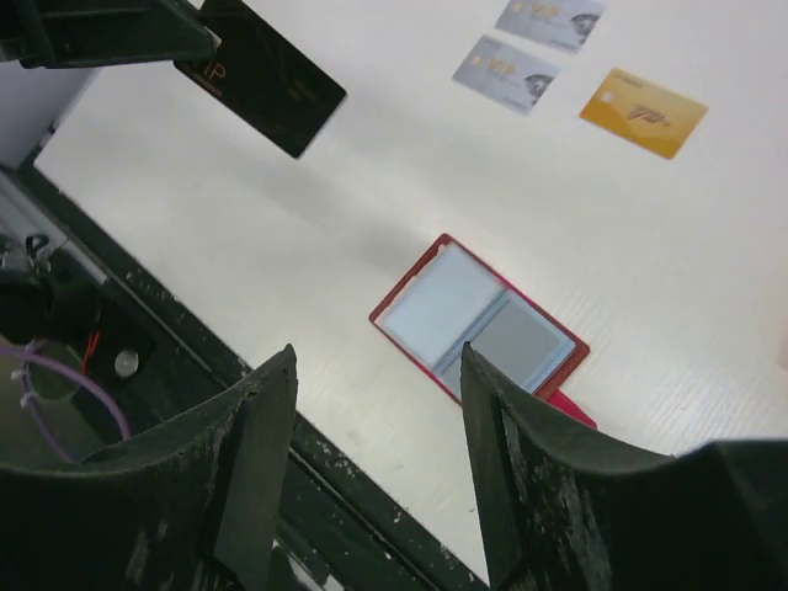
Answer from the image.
Which side edge of the frame is the dark credit card at (259, 74) closest to: right or left?
=> left
Measuring each object's horizontal distance from the right edge of the image, which is closer, the edge-on grey card at (510, 76) or the dark credit card at (259, 74)?
=> the edge-on grey card
